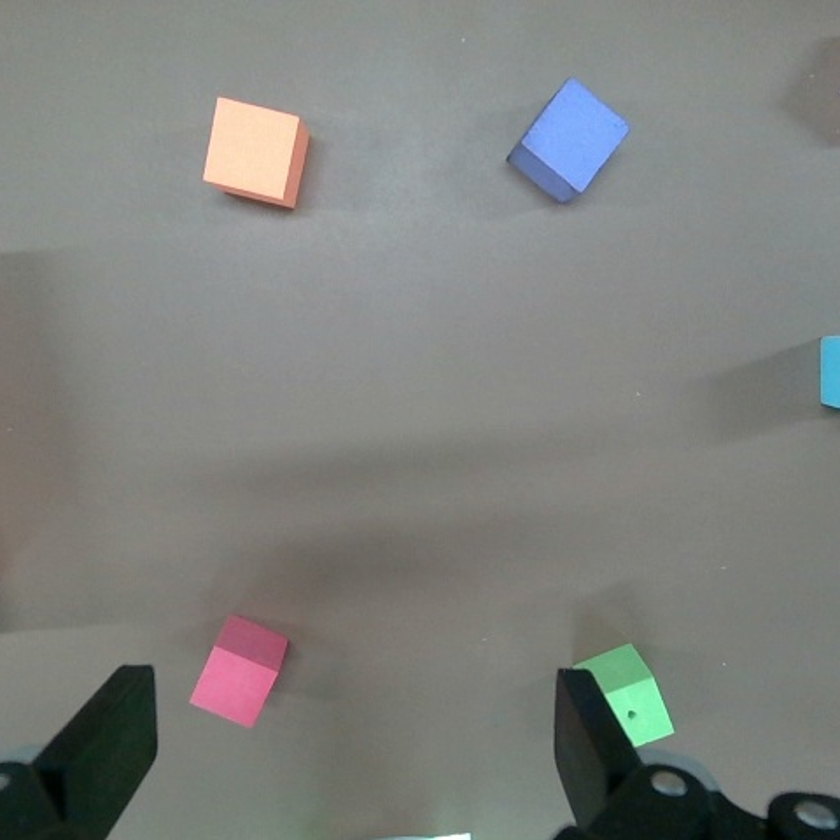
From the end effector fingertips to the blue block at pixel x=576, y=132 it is 0.449 m.
